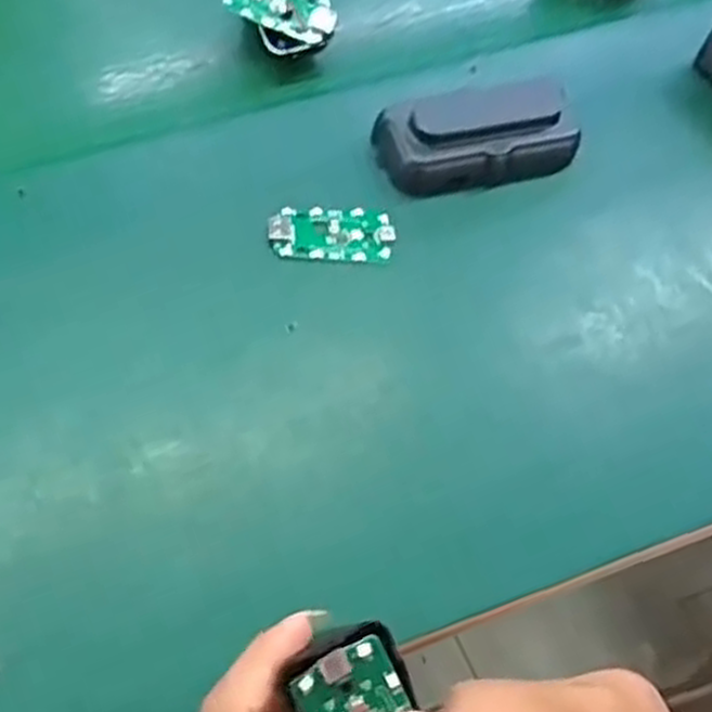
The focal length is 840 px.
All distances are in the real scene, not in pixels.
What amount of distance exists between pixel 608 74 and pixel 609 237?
118 millimetres

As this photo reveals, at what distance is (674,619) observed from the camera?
1.128 meters

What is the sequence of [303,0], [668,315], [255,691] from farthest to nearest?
[303,0], [668,315], [255,691]

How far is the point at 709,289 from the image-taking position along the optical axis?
18.35 inches

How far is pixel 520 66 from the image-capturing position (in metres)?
0.530

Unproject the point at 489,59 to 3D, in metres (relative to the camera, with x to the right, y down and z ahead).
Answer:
(0.076, -0.174, 0.535)

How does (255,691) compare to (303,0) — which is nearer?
(255,691)

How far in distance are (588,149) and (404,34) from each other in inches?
5.36

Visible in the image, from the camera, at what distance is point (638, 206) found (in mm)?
485

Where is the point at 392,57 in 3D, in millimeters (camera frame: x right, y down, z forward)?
(20, -177, 534)

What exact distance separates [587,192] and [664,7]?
0.201m

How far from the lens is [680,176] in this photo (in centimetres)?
50.3

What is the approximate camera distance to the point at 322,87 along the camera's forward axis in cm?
53.3

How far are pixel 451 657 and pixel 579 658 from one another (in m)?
0.164

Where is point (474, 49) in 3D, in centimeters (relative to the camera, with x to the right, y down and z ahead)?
(6.8, -18.1, 53.7)

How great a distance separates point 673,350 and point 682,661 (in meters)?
0.824

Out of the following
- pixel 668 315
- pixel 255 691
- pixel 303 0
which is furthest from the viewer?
pixel 303 0

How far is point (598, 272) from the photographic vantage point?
46.9cm

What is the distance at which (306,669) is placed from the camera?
0.258 metres

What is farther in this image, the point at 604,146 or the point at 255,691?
the point at 604,146

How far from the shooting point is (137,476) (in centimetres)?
36.5

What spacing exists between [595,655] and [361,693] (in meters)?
0.901
